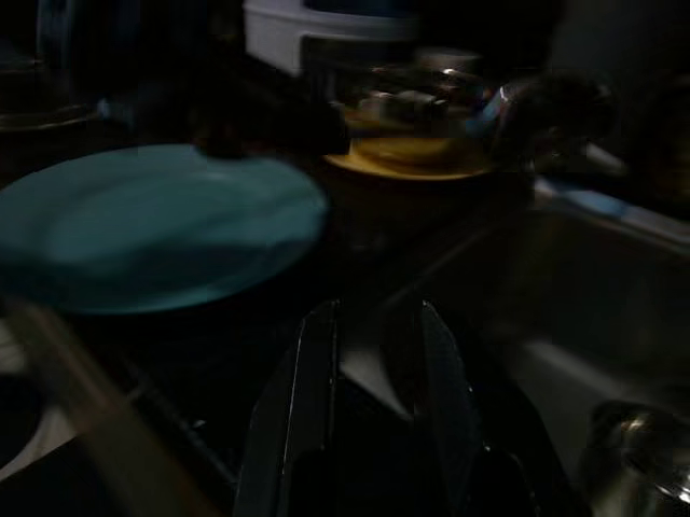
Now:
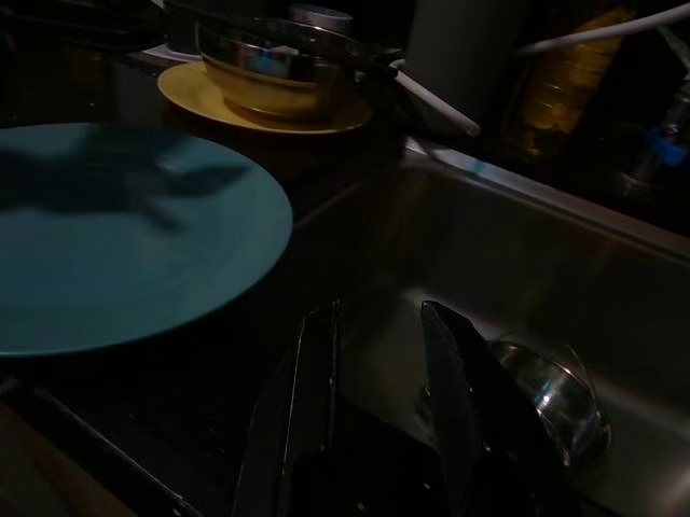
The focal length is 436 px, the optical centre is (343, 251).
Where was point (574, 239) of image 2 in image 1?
out of view
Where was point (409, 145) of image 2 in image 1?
[539, 187]
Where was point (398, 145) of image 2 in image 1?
[527, 187]
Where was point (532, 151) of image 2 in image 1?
[687, 192]
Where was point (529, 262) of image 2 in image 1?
[687, 320]
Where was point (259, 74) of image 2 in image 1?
[388, 121]
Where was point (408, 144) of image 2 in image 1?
[538, 186]
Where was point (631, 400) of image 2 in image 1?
out of view
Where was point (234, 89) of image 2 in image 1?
[367, 138]
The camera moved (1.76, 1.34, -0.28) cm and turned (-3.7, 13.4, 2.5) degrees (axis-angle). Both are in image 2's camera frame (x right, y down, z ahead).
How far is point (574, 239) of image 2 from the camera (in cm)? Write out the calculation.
In image 1: out of view, so can't triangulate
Estimated depth ≈ 44.4 cm
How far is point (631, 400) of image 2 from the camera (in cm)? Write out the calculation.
In image 1: out of view, so can't triangulate
Estimated depth ≈ 47.0 cm
